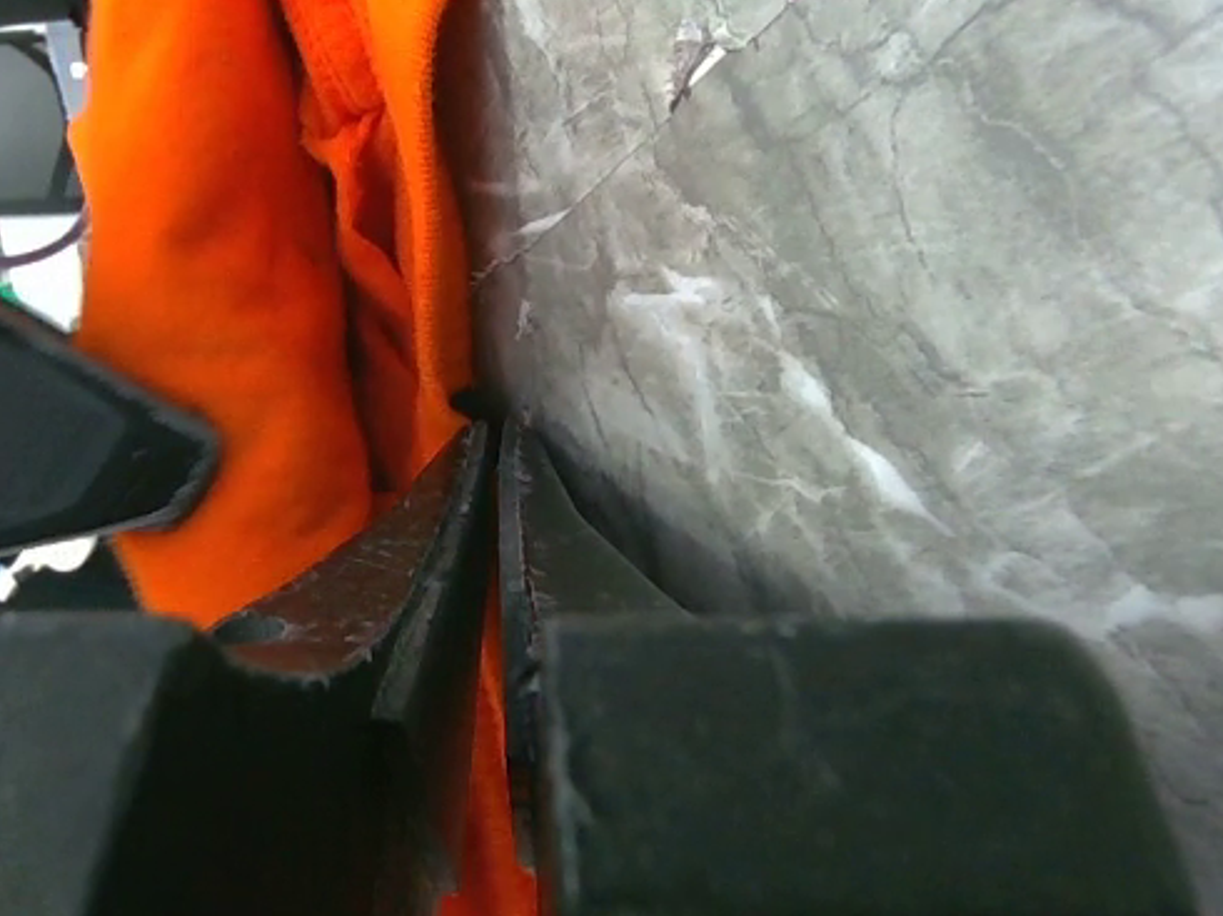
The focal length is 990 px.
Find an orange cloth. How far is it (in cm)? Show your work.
Pixel: (275, 280)
Edge pixels: (83, 178), (447, 180)
Apparent span = √((447 - 83)² + (180 - 178)²) = 364 px
Actual span ≈ 5.1 cm
Distance = focal length × actual span / apparent span = 990 × 5.1 / 364 = 13.9 cm
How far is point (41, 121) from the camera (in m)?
2.25
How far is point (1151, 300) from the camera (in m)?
0.06
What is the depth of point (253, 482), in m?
0.14
